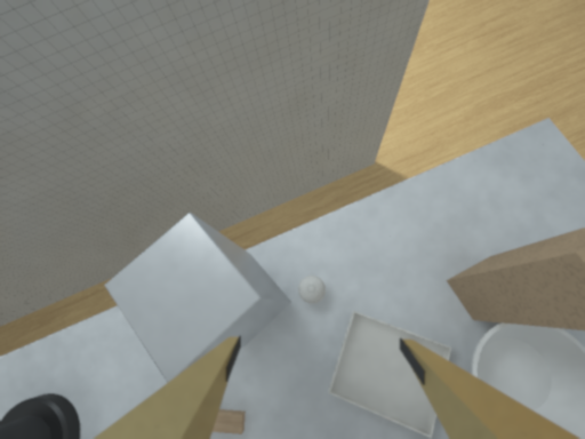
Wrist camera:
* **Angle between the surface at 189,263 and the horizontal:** 0°
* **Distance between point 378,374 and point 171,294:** 23.8 cm
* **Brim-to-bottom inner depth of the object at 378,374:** 1.1 cm
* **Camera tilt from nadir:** 17°
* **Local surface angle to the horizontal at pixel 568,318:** 90°
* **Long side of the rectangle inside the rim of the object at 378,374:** 9.9 cm
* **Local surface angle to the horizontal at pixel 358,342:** 0°
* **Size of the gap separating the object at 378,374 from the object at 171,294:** 6.7 cm
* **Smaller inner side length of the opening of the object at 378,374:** 8.2 cm
